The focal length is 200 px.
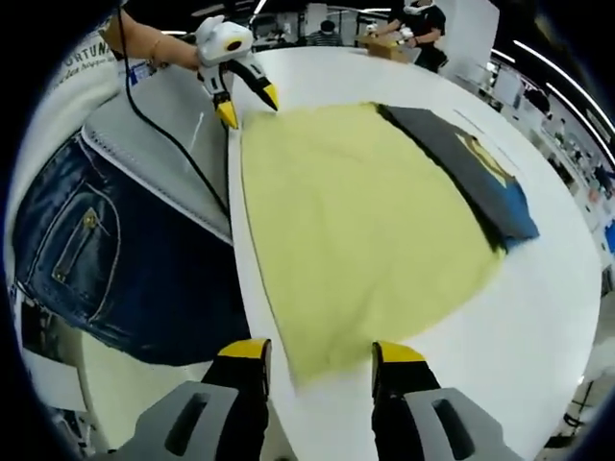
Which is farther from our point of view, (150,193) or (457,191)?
(457,191)

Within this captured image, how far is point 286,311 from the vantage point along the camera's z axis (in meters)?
0.139

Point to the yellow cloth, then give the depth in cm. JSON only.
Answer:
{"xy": [356, 222], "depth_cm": 17.6}

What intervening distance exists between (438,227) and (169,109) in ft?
1.122

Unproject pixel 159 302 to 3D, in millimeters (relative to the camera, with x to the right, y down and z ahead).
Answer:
(-155, 53, 149)

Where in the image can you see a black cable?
(164, 133)

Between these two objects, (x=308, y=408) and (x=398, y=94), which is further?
(x=398, y=94)

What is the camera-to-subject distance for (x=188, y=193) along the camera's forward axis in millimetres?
149

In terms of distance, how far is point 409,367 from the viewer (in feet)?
0.242

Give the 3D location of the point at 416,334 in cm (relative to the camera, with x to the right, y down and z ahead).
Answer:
(7.3, 6.5, 12.9)

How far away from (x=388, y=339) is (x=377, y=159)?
195 mm

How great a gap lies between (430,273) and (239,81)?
699mm

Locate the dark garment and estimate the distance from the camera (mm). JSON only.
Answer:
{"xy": [471, 163], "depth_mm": 232}

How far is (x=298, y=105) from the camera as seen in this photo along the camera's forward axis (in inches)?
11.99

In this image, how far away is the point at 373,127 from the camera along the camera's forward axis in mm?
264

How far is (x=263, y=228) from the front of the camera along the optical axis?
0.565ft

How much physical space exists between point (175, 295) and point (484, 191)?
15.49 inches

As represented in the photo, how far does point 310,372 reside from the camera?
11.8 cm

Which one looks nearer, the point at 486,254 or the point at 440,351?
the point at 440,351

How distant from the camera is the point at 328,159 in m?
0.218
